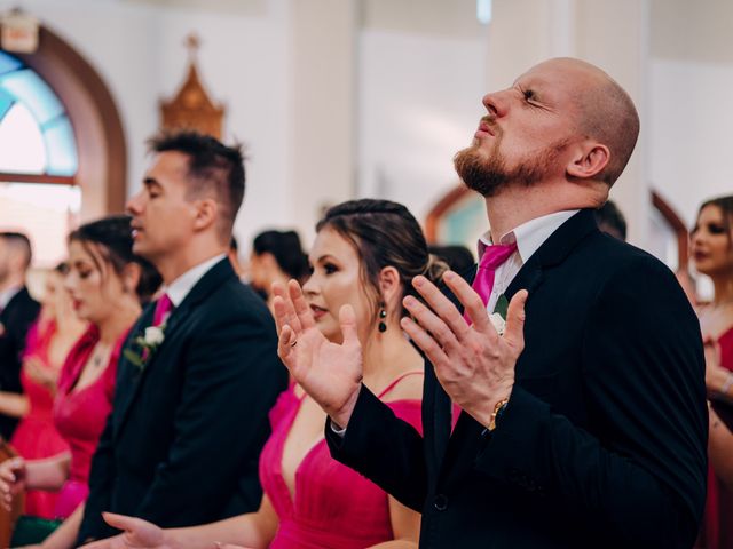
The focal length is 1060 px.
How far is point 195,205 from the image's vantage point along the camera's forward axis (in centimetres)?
358

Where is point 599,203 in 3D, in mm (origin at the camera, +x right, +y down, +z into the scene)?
(458, -141, 2074)

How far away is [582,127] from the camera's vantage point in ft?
6.65

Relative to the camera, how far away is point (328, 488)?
8.66 ft

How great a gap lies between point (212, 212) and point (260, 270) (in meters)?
2.44

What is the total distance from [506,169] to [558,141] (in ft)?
0.37

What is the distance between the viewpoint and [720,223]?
3.91m

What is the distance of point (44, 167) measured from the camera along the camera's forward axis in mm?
10305

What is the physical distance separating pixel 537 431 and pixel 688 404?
292mm

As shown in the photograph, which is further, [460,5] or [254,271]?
[460,5]

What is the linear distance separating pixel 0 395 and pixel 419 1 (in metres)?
6.34

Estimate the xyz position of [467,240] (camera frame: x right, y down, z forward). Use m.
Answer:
(1.14, -0.38, 11.85)

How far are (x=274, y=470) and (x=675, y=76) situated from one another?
349 inches

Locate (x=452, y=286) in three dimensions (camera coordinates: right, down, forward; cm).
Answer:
(13, 2, 161)

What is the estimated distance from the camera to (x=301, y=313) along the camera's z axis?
2.01m

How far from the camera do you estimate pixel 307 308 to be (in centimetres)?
204

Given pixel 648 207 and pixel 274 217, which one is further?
pixel 274 217

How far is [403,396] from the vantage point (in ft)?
8.64

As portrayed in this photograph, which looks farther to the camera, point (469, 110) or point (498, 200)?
point (469, 110)

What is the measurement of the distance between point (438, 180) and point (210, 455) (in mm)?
8196

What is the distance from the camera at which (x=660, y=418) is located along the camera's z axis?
175 centimetres

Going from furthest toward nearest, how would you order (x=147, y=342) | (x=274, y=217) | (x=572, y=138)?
(x=274, y=217) → (x=147, y=342) → (x=572, y=138)

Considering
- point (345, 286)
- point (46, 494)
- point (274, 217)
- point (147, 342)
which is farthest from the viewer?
point (274, 217)
